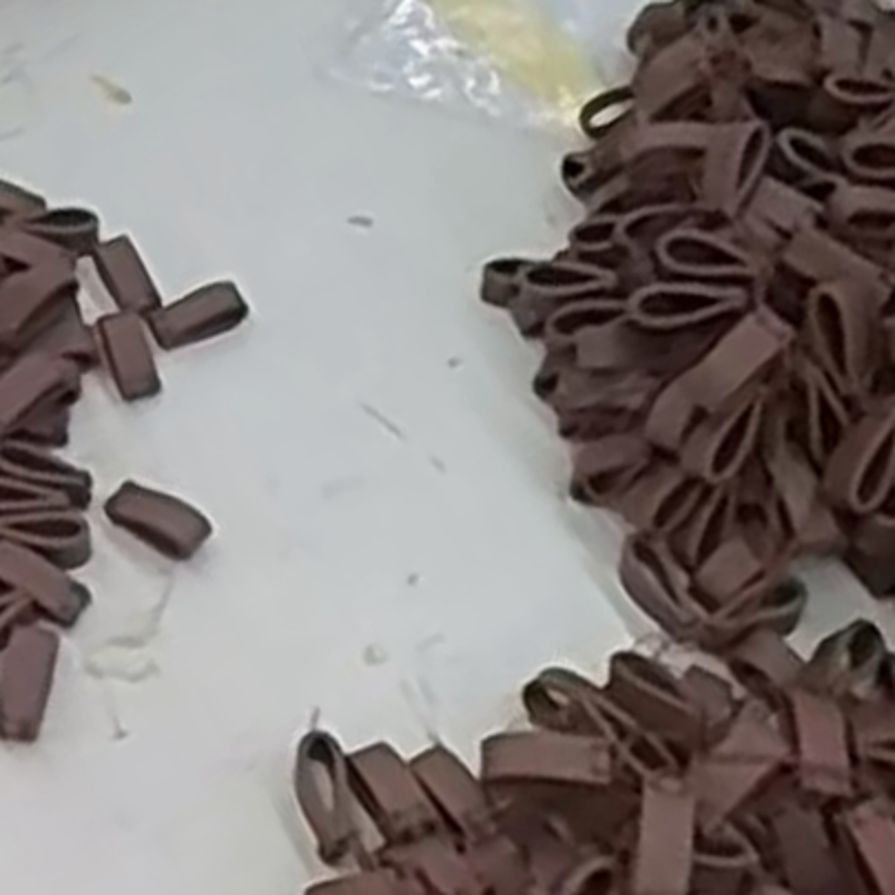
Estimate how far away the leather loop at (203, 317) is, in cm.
41.8
